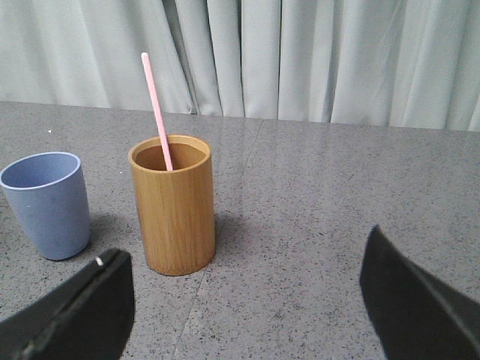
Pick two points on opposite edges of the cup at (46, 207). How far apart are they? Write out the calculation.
Real size ≈ 12.0 cm
Endpoints: (37, 154), (56, 260)
Size in the image = √((56 - 37)² + (260 - 154)²) = 108 px
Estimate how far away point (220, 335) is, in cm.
33.6
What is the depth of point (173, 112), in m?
0.822
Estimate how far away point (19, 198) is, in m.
0.363
